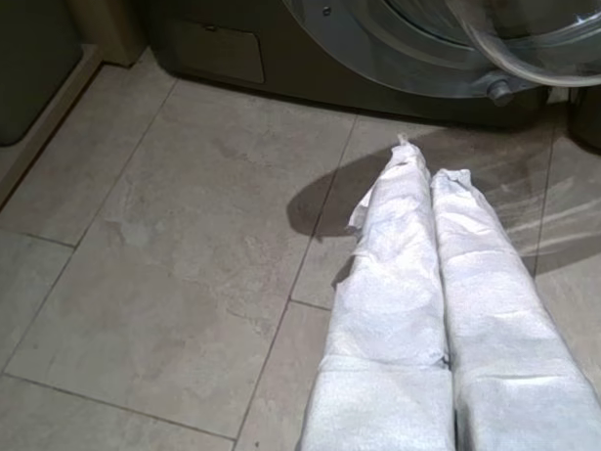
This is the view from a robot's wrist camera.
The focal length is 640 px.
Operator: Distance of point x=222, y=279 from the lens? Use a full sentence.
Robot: The depth at point x=222, y=279 is 101.8 cm.
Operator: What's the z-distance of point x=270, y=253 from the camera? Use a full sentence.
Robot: In this image, the depth of point x=270, y=253 is roughly 103.5 cm.
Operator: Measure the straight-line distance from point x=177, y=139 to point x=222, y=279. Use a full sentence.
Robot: Measured point to point, point x=177, y=139 and point x=222, y=279 are 31.4 cm apart.
